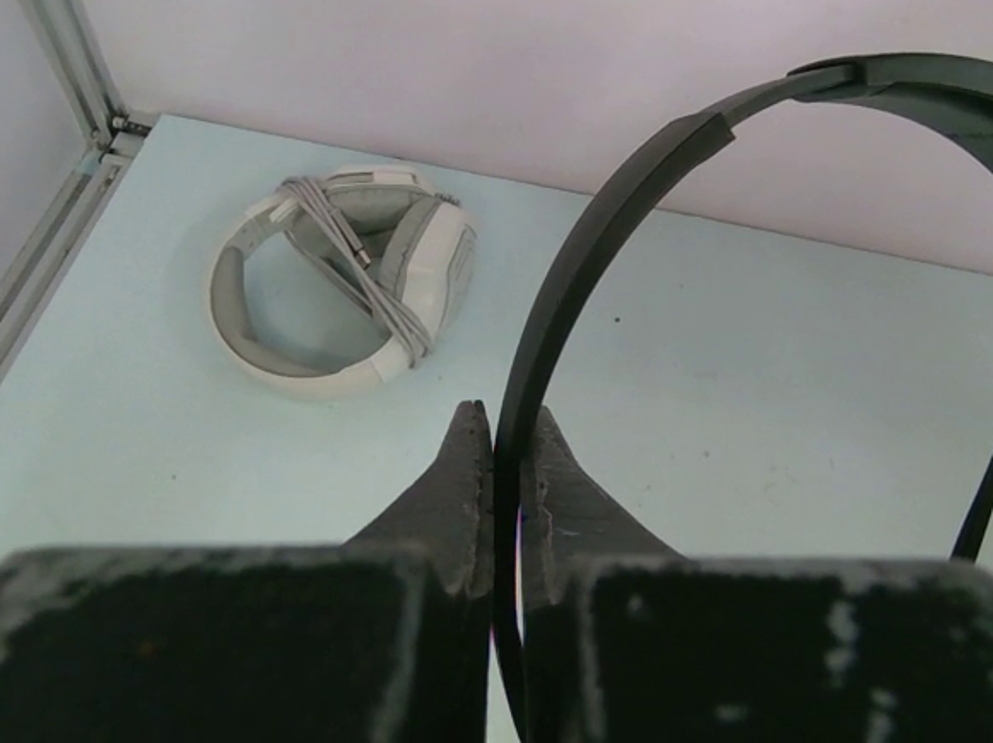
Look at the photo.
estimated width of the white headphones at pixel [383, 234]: 17.7 cm
